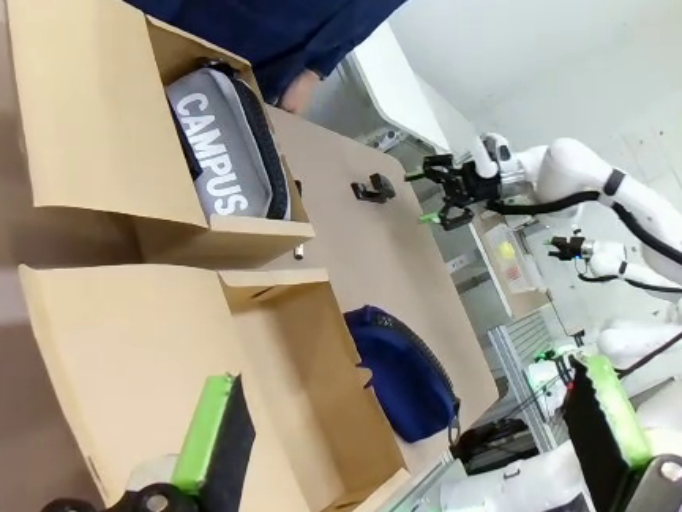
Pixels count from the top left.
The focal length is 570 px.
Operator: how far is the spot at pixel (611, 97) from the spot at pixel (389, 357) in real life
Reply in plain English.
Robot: 316.8 cm
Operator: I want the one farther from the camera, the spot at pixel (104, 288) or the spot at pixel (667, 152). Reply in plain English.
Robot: The spot at pixel (667, 152), by depth.
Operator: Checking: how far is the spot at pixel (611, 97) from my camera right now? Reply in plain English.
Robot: It's about 323.3 cm away.
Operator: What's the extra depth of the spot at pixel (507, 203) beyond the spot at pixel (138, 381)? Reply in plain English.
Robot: 77.0 cm, approximately.
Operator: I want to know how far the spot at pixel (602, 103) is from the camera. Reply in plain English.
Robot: Its depth is about 325.8 cm.
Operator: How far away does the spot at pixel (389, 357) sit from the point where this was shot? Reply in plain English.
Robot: Looks like 76.8 cm.
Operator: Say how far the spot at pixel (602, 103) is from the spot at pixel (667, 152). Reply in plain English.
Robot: roughly 51.9 cm
